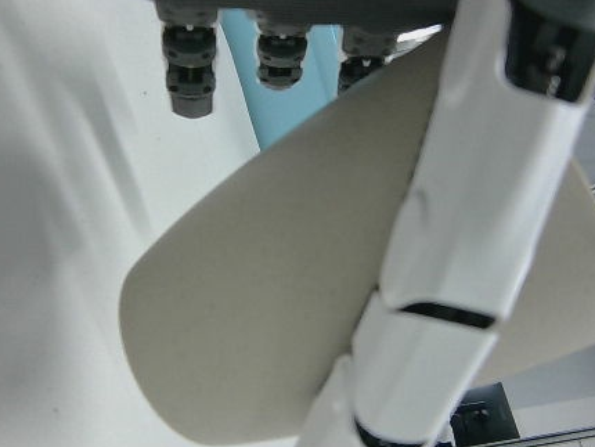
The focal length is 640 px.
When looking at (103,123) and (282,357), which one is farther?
(103,123)

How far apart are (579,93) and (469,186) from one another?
0.054ft

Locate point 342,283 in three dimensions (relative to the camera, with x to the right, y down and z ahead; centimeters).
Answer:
(0.8, 1.0, 11.2)

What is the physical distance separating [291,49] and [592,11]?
0.139 metres

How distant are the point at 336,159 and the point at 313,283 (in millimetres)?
22

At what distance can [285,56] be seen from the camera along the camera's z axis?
0.202m

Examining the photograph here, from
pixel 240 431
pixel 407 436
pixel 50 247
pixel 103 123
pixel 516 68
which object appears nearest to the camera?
pixel 516 68

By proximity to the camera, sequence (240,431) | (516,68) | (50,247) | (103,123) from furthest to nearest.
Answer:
(103,123) → (50,247) → (240,431) → (516,68)

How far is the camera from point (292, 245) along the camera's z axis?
0.113m

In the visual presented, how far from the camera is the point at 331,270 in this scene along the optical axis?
11.2cm

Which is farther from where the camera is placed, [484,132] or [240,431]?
[240,431]

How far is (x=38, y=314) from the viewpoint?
21.1 centimetres

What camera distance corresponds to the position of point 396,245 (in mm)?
92

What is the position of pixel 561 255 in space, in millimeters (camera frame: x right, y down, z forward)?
(45, 5, 109)

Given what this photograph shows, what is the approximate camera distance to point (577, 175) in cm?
10.5

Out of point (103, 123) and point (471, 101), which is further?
point (103, 123)

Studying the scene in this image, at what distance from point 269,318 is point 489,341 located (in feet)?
0.135

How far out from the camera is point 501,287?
0.084m

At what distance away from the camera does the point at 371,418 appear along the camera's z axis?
100mm

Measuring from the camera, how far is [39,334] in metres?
0.210

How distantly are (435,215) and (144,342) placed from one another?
6.7 cm

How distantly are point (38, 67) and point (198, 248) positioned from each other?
6.09 inches

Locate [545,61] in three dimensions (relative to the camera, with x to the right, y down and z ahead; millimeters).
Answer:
(28, -19, 72)
